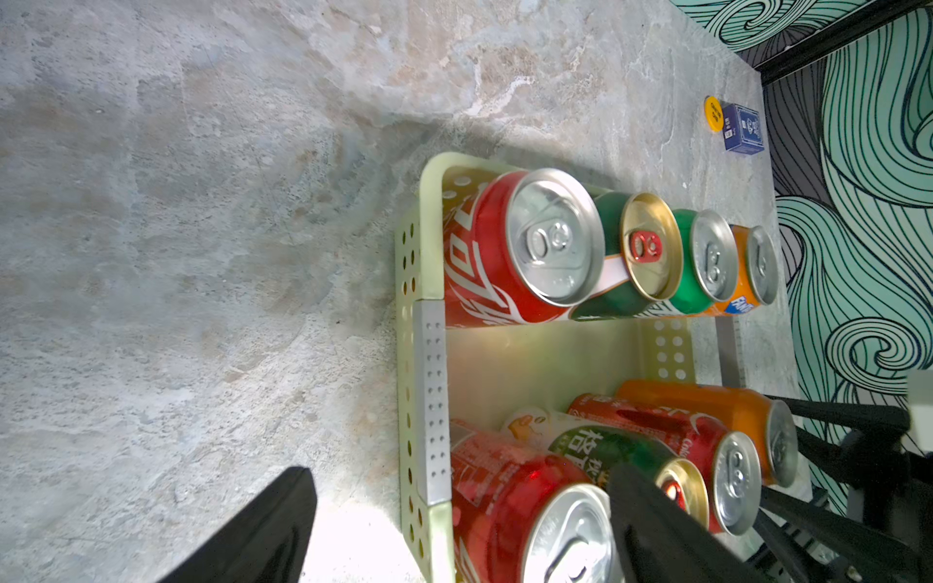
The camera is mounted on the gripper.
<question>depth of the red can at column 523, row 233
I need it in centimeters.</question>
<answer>Roughly 12.9 cm</answer>
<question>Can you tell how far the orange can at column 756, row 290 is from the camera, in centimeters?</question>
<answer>Roughly 22.6 cm</answer>
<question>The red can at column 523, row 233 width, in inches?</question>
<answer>Roughly 2.8 in</answer>
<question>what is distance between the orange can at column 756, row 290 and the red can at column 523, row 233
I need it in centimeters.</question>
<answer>Roughly 20.6 cm</answer>
